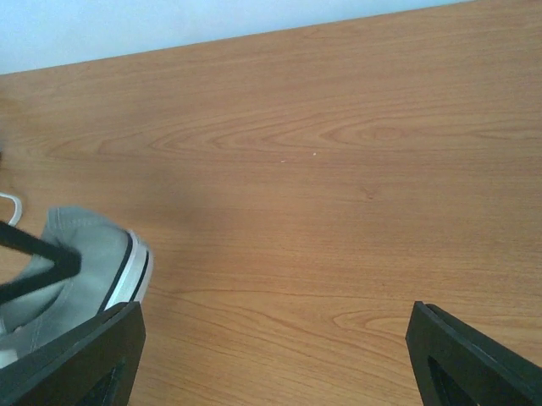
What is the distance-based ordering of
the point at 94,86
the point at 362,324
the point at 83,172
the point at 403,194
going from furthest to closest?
the point at 94,86 → the point at 83,172 → the point at 403,194 → the point at 362,324

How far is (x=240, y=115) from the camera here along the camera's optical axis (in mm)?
424

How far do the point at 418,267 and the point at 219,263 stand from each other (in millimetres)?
188

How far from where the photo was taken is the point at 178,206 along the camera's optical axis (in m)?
0.389

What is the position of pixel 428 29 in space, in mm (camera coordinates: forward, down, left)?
(394, -208, -189)

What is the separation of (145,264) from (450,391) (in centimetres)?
21.4

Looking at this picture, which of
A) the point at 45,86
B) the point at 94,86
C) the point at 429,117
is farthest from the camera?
the point at 45,86

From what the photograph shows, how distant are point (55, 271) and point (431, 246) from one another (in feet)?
0.960

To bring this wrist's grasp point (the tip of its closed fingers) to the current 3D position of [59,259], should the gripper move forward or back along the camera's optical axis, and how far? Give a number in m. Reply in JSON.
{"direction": "forward", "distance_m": 0.133}

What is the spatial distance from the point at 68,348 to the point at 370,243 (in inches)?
10.64

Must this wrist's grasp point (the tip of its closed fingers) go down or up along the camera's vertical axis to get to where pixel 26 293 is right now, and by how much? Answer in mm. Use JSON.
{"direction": "down", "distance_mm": 25}

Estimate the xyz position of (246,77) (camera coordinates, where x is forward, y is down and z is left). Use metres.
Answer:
(0.454, -0.171, 0.035)

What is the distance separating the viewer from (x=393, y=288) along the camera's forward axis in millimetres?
280

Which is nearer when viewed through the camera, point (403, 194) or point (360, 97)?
point (403, 194)

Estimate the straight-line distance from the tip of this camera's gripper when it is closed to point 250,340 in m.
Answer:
0.221

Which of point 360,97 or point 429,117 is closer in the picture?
point 429,117

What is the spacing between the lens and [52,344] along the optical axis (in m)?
0.067

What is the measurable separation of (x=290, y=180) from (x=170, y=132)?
19.6cm

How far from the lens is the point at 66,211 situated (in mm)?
246

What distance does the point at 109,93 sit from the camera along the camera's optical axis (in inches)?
21.24

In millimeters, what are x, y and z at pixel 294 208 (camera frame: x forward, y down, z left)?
(342, 6, -23)

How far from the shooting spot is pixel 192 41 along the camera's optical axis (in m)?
0.534

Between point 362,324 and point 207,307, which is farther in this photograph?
point 207,307

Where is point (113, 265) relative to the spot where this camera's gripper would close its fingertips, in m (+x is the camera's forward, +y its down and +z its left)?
(0.136, 0.010, 0.112)

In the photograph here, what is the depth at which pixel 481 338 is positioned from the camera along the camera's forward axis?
0.070 metres

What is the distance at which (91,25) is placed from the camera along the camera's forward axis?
53.8 cm

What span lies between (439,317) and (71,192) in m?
0.497
